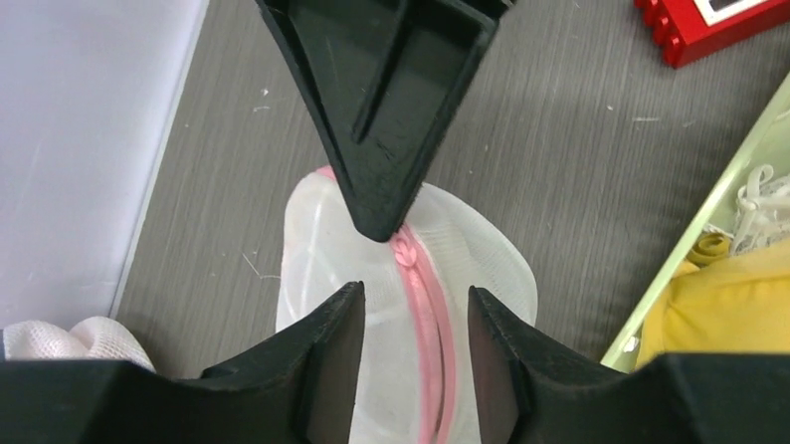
Prompt: How far in front of the tool tip does the yellow cloth located at (760, 303) sit along the approach axis, ignoring sideways offset?
Response: about 36 mm

Prompt: How far from the tips of my gripper is the pink zipper?
Response: about 8 mm

Prompt: Which way is the yellow cloth located at (760, 303), left or right of the gripper jaws?
Response: right

